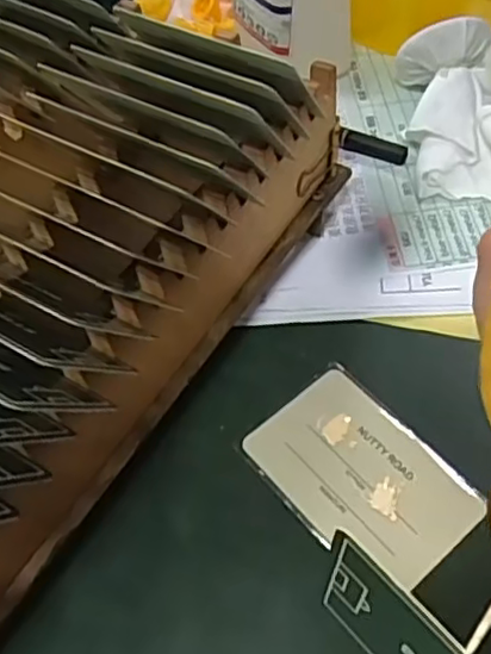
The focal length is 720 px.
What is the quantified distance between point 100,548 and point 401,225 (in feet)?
0.661

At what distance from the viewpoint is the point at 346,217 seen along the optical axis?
35.7cm

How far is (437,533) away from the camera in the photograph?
0.265 metres

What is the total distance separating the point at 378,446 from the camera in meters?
0.289

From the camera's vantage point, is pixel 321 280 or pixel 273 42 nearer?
pixel 321 280

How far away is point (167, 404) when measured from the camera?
286 mm

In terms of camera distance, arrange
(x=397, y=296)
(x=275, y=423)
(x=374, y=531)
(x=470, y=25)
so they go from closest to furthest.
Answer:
(x=374, y=531) < (x=275, y=423) < (x=397, y=296) < (x=470, y=25)

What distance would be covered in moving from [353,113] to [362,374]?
168 mm

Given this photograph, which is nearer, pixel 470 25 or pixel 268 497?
pixel 268 497

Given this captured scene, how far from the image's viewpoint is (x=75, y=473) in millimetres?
267

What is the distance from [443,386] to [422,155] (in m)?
0.130

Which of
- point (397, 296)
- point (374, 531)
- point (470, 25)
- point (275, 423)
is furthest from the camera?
point (470, 25)

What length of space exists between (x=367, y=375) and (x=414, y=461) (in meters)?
0.043

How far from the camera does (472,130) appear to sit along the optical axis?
1.187 feet

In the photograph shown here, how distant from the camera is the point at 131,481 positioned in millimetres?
287

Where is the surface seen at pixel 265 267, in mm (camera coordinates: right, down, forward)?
(9, -27, 319)

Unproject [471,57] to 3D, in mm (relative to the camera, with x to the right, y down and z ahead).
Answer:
(122, -146, 380)

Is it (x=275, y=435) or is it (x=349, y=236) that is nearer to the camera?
(x=275, y=435)

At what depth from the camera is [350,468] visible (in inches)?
11.21

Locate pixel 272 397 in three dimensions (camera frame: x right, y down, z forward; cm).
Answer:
(1.2, 3.0, 30.7)

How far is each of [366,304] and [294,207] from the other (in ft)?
0.180

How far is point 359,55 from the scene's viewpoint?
429mm

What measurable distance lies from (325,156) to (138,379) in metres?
0.137
